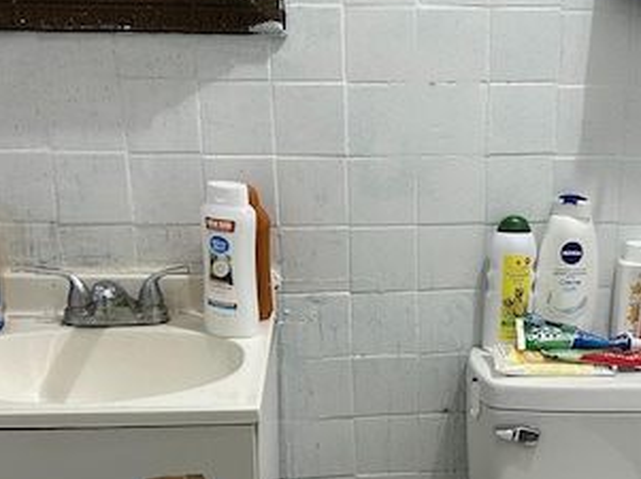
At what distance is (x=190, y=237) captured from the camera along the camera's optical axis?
1642 millimetres

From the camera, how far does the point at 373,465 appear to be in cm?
175

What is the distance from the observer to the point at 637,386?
1501 mm

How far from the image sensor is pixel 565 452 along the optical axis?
1533 mm

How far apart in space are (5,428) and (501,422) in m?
0.71

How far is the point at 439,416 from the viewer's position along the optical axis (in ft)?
5.66

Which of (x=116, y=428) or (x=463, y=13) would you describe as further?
(x=463, y=13)

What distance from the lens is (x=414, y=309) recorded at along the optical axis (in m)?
1.67

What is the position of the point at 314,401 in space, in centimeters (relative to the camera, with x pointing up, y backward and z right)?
(-27, -172, -1)

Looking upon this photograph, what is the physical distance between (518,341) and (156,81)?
0.68 meters

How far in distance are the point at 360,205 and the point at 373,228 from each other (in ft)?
0.14

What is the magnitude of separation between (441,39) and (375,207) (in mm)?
275

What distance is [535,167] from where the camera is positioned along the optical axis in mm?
1613

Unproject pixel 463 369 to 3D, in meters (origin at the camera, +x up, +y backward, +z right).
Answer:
(-0.22, -1.70, 0.24)

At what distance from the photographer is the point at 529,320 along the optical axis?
1.63 meters

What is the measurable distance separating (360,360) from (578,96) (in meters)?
0.55

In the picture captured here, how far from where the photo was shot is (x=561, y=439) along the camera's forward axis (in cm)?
153

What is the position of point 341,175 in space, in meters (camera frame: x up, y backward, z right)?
(0.10, -1.62, 0.03)

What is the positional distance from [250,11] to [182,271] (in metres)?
0.41
